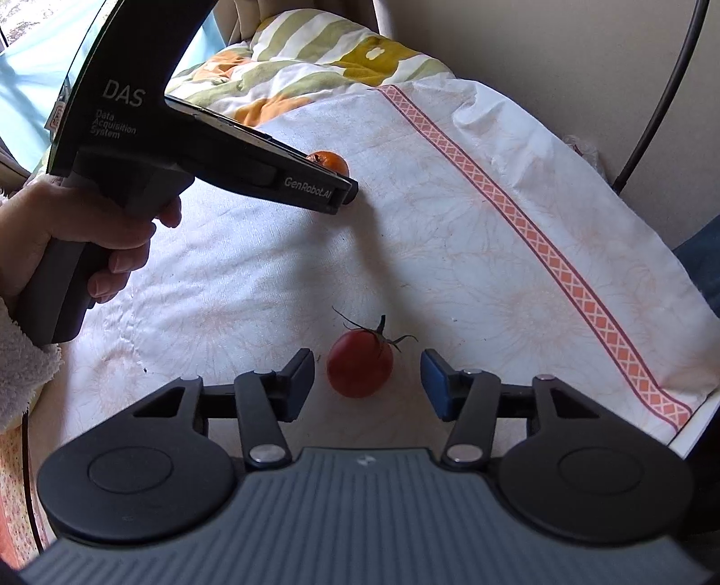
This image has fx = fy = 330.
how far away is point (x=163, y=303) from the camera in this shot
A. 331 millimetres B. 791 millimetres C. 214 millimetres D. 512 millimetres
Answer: C
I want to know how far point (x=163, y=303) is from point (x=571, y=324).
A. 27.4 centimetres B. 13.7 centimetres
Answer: A
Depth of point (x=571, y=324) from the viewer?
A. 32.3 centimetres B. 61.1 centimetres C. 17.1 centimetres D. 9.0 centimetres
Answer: C
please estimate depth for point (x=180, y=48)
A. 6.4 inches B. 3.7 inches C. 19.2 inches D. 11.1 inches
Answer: B
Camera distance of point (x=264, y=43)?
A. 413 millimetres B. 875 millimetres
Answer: B
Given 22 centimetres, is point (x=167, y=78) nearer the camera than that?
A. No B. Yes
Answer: B
